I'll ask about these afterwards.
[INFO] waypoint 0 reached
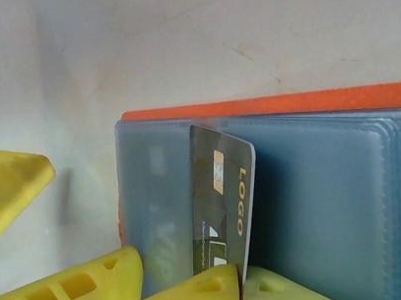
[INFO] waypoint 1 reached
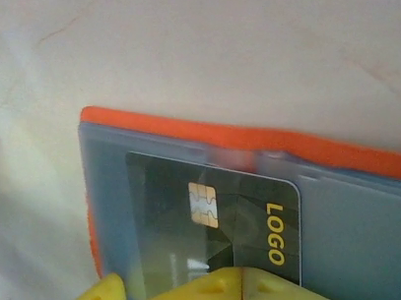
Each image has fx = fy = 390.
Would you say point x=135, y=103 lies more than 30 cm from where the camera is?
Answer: Nope
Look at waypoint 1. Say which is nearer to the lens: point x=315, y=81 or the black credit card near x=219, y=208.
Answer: Point x=315, y=81, by the look of it.
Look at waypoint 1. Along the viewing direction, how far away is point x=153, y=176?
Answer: Around 11.5 cm.
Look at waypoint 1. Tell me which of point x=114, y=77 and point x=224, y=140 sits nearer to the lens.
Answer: Point x=224, y=140 is closer to the camera.
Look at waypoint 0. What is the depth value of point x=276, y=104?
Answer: Close to 10.0 cm.
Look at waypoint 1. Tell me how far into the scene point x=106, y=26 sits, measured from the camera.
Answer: Somewhere near 11.5 cm.
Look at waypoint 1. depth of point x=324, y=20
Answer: It's 7.4 cm away.
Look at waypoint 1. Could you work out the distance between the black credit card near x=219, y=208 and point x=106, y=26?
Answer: Around 6.2 cm, point to point.
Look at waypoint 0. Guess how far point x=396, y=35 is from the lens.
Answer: The depth is 7.6 cm.
